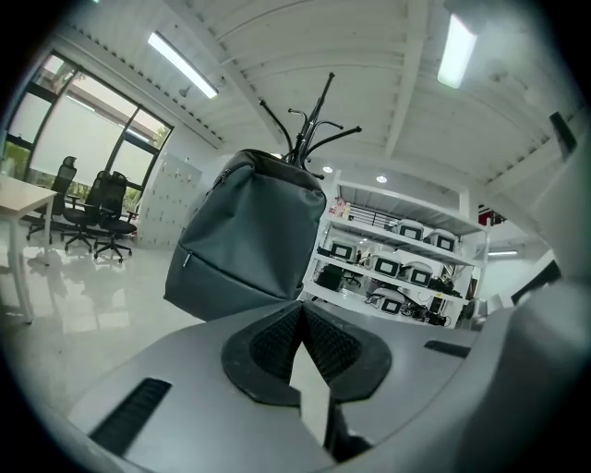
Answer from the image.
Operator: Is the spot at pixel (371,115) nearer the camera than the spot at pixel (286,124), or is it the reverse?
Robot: the spot at pixel (371,115)
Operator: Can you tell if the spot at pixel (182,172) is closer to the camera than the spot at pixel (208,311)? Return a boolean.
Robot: false
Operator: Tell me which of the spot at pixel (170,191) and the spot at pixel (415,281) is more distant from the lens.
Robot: the spot at pixel (170,191)
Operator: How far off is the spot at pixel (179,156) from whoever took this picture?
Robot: 2.10 metres
